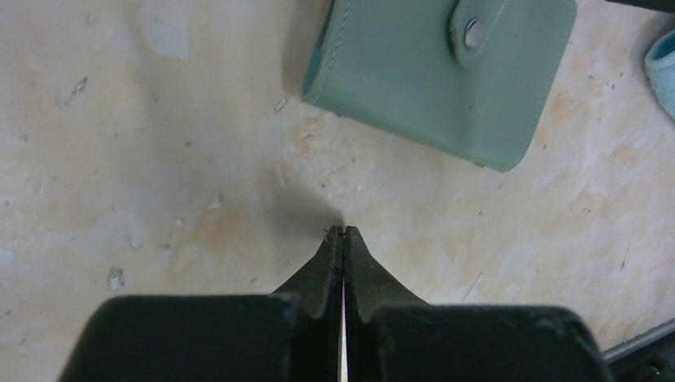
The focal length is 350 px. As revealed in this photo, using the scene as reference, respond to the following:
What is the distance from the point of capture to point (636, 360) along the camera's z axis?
0.30 meters

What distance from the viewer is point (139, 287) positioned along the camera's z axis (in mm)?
131

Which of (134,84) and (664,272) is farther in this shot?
(664,272)

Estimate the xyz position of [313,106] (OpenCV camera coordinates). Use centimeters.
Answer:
(-0.9, -3.2, 13.3)

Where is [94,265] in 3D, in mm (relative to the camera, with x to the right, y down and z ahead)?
(-85, 26, 122)

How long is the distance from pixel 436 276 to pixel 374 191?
0.217 feet

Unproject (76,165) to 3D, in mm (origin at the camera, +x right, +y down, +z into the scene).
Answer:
(-83, -8, 111)

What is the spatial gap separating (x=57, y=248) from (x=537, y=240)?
0.23 m

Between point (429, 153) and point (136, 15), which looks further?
point (429, 153)

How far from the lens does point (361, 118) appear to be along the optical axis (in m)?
0.13

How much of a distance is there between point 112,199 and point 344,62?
90 mm

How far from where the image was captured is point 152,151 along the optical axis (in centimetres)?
11.8

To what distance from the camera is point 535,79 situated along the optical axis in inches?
5.88

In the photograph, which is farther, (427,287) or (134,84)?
(427,287)

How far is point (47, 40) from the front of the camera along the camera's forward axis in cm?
9.9

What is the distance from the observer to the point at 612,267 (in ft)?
0.82

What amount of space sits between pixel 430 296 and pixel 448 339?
167mm

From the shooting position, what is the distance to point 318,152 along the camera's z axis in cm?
14.0

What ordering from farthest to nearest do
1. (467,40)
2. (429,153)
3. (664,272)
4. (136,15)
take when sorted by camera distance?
(664,272)
(429,153)
(467,40)
(136,15)

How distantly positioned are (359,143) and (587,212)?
17.1cm

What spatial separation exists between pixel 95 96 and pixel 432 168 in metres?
0.13

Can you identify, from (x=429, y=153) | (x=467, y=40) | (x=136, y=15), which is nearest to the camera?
(x=136, y=15)

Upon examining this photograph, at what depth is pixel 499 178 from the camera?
0.592 ft
